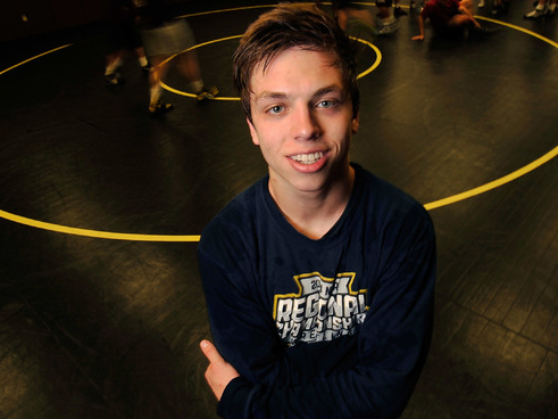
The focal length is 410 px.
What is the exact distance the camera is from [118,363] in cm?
291

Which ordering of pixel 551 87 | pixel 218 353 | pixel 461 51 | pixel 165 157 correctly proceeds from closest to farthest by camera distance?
pixel 218 353 < pixel 165 157 < pixel 551 87 < pixel 461 51

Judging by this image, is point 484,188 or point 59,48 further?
point 59,48

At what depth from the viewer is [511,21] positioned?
9.27 metres

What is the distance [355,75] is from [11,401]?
302cm

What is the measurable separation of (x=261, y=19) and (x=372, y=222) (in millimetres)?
742

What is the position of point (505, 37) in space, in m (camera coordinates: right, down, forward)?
(4.70, -3.58, 8.42)

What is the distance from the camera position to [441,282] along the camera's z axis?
329cm

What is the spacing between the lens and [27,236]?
4.14m

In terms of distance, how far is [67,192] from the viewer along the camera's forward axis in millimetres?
4754

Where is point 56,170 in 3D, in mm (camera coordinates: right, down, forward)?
(-2870, -505, 5218)

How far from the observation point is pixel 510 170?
15.0 ft

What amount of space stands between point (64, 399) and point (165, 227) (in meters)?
1.82

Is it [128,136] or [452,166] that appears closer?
[452,166]

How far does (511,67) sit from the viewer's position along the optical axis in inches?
279

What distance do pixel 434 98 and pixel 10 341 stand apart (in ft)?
20.2

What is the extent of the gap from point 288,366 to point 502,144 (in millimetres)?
4837

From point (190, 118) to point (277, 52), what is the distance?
5337mm

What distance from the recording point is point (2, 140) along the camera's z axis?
19.6 feet

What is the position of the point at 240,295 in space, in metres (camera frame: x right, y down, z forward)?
(-0.13, 0.29, 1.37)

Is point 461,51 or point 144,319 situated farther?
point 461,51

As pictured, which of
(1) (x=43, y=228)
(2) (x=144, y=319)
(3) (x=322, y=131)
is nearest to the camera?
(3) (x=322, y=131)

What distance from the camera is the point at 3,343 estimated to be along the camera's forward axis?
310 cm
